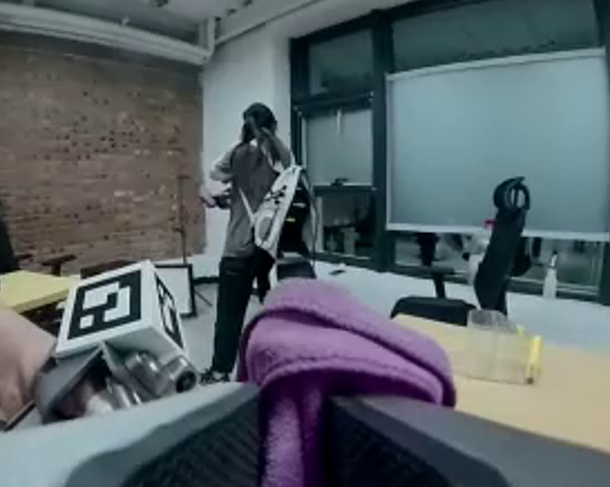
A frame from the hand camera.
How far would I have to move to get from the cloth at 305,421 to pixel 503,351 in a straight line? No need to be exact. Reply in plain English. Between the cloth at 305,421 and pixel 503,351, the distance is 0.6m.
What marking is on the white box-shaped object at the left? It has a black-and-white square pattern like a fiducial marker.
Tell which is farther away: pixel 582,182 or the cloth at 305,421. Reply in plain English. Between the cloth at 305,421 and pixel 582,182, the one that lies farther from the camera is pixel 582,182.
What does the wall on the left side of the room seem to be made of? Brick
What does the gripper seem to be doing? Holding a purple cloth
